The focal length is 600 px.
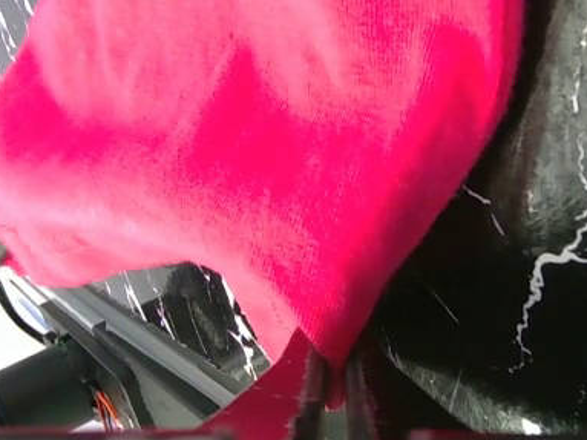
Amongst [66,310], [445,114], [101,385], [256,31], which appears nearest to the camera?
[445,114]

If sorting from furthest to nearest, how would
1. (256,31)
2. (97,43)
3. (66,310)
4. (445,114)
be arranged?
(66,310), (97,43), (256,31), (445,114)

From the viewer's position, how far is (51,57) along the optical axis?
17.7 cm

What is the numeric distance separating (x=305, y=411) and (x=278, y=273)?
0.106ft

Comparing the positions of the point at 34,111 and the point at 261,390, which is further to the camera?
the point at 34,111

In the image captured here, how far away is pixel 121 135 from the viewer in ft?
0.497

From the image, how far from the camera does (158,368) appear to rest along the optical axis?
331 mm

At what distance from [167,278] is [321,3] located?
17.1cm

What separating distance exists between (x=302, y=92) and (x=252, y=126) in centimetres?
1.5

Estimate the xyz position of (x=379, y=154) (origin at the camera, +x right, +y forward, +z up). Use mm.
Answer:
(15, 102, 11)

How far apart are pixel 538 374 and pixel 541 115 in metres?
0.048

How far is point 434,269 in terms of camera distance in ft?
0.388

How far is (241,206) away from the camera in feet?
0.402

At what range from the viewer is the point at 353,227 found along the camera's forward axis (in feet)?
0.348

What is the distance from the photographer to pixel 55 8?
0.173 meters

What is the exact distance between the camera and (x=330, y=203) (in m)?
0.110

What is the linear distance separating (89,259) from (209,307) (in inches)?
2.55

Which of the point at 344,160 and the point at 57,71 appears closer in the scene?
the point at 344,160

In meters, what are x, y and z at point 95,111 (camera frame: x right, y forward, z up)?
(-0.051, 0.161, 0.028)

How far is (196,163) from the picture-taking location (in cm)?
13.1

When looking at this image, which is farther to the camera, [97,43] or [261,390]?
[97,43]

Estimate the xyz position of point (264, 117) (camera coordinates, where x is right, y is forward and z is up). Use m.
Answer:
(-0.006, 0.123, 0.021)
